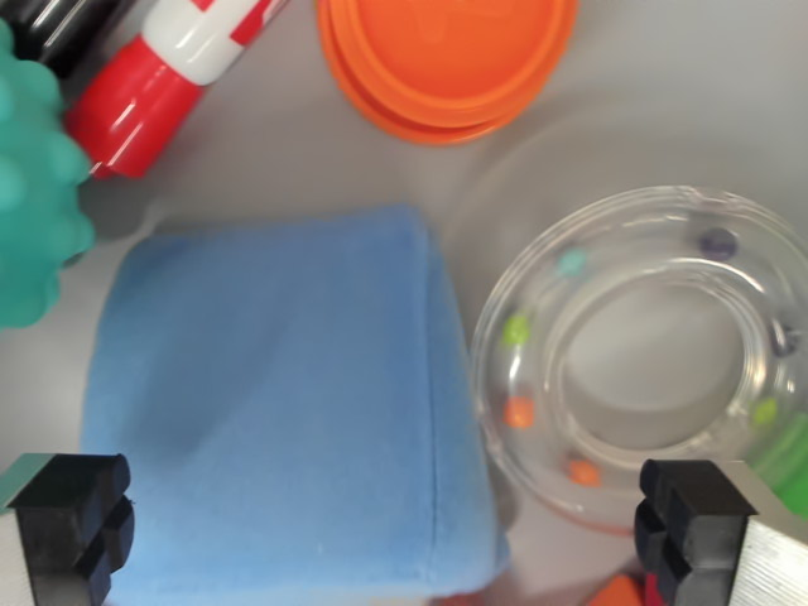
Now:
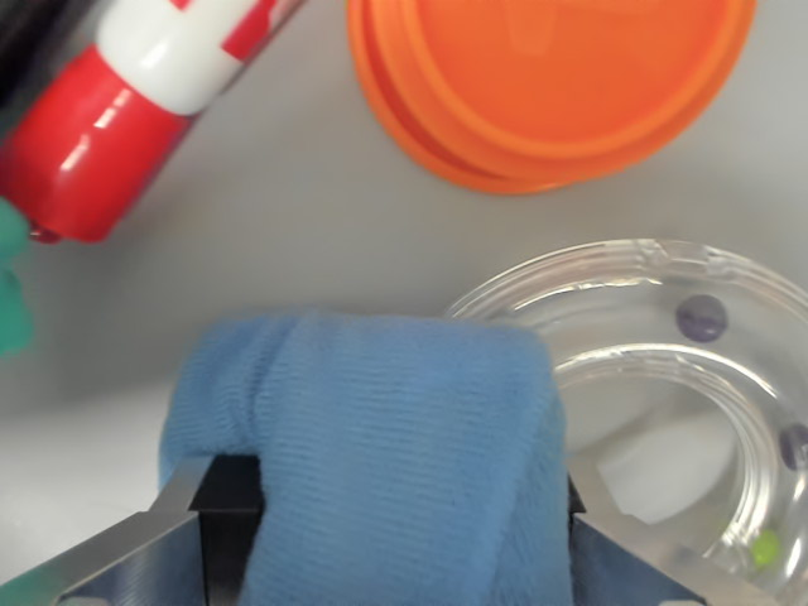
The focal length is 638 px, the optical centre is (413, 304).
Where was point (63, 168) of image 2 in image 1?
[117, 121]
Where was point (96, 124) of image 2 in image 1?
[141, 90]
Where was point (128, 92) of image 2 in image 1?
[164, 68]
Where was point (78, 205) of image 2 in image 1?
[127, 148]
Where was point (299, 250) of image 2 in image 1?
[285, 187]
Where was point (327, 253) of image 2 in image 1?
[305, 189]
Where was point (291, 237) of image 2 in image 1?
[278, 178]
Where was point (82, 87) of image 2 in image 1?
[132, 63]
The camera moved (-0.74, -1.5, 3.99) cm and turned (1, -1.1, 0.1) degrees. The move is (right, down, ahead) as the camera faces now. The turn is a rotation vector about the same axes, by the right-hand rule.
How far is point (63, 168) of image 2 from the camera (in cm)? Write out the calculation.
Match in image 1: (117, 121)
Lens distortion: small
Corrected for the turn = (117, 121) rotated by (-1, 1.1, -0.1) degrees = (133, 135)
Shift in x = 133 - 63 = 70 px
Pixels from centre = 133 - 413 = -280 px
Depth = (focal length × move right - pixels from centre × move ahead) / shift = (638 × (-0.74) - (-280) × 3.99) / 70 = (-472.12 - (-1117.2)) / 70 = 645.08 / 70 = 9.2 cm
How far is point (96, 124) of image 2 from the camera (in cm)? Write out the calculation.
Match in image 1: (141, 90)
Lens distortion: small
Corrected for the turn = (141, 90) rotated by (-1, 1.1, -0.1) degrees = (156, 104)
Shift in x = 156 - 96 = 60 px
Pixels from centre = 156 - 413 = -257 px
Depth = (focal length × move right - pixels from centre × move ahead) / shift = (638 × (-0.74) - (-257) × 3.99) / 60 = (-472.12 - (-1025.43)) / 60 = 553.31 / 60 = 9.2 cm
